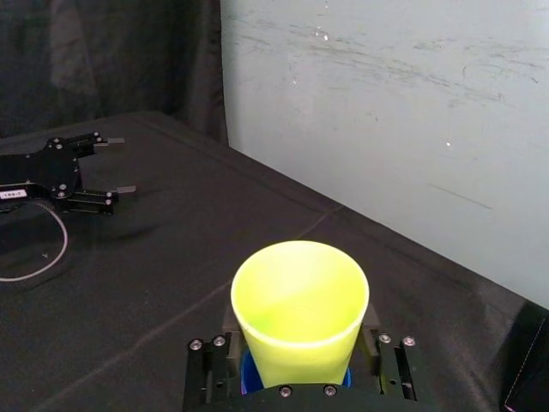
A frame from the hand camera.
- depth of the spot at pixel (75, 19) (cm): 65
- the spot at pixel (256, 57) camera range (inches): 36
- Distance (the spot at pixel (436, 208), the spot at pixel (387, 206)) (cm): 11
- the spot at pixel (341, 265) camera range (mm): 170
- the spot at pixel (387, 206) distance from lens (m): 0.77
